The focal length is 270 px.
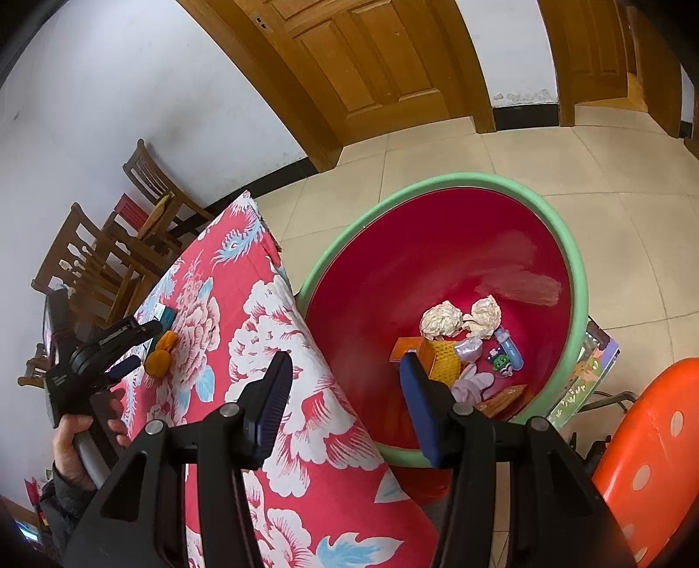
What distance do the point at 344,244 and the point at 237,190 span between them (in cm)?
171.1

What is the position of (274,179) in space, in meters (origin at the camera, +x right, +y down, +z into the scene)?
(-0.459, -0.692, 1.546)

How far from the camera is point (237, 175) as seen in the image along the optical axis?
155.0 cm

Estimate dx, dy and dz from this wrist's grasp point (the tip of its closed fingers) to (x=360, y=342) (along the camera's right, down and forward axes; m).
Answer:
(0.016, 0.030, 0.202)

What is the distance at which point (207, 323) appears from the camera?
26.5 centimetres

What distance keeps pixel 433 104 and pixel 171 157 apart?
168.7cm

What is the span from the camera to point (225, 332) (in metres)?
0.241

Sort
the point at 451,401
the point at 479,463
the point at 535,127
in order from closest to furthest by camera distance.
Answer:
the point at 479,463, the point at 451,401, the point at 535,127

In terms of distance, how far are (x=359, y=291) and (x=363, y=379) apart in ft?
0.369

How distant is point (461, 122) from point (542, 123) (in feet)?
1.446

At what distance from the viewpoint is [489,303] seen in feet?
1.170

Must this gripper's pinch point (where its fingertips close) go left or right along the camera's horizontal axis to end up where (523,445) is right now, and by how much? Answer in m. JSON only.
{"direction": "right", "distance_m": 0.053}

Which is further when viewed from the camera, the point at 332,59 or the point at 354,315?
the point at 332,59

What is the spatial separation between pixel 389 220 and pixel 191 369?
265mm

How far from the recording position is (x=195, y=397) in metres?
0.219

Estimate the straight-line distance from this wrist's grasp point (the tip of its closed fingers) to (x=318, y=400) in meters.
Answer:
0.050

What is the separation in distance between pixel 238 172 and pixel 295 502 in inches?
70.63

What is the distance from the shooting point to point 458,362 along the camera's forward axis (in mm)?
366

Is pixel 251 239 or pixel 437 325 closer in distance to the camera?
pixel 251 239

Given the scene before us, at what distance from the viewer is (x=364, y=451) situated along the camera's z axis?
0.436 ft

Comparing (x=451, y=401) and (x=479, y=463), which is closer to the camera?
(x=479, y=463)

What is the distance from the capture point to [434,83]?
3.291 feet

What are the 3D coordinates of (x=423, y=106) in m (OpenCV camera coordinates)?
(0.399, -0.965, 1.136)

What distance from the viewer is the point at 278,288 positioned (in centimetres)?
23.5

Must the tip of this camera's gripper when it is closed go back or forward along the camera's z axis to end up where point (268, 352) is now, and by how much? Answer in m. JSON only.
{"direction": "forward", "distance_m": 0.071}

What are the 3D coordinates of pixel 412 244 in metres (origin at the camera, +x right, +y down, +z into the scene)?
(0.074, -0.051, 0.298)

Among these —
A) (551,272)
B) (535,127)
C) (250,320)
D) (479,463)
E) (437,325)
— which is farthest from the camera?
(535,127)
